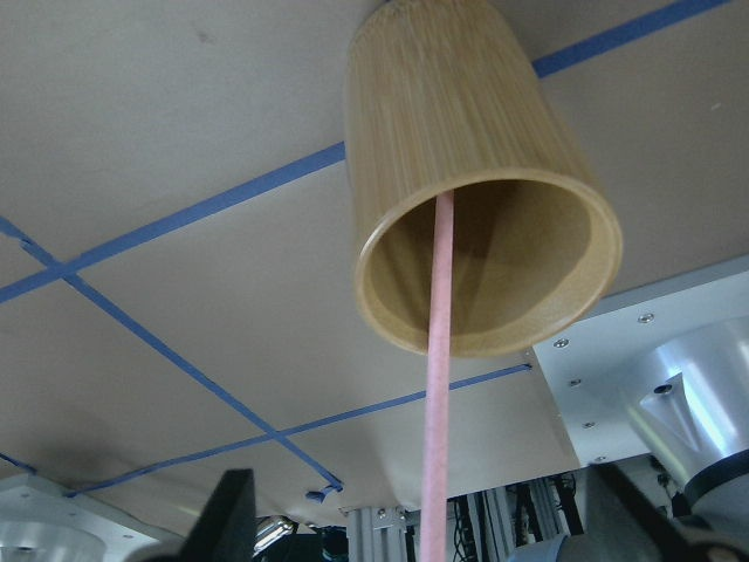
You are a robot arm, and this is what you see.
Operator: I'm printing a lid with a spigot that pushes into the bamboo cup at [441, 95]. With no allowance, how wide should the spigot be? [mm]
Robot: 76 mm
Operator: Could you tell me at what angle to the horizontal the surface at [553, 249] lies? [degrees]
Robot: 87°
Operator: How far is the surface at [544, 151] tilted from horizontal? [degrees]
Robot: 88°
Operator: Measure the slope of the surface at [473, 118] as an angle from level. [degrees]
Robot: 89°
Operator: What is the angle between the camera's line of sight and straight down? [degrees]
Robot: 47°
